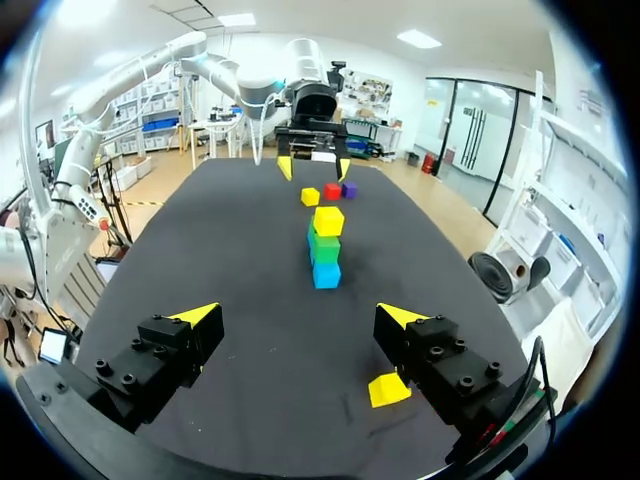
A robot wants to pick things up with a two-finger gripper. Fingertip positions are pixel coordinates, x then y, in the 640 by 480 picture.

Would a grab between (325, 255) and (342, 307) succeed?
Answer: No

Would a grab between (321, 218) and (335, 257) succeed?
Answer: Yes

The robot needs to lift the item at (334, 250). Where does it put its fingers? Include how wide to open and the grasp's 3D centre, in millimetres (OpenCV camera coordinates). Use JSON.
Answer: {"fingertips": [[305, 222], [349, 251]], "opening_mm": 82, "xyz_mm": [26, 5, 285]}

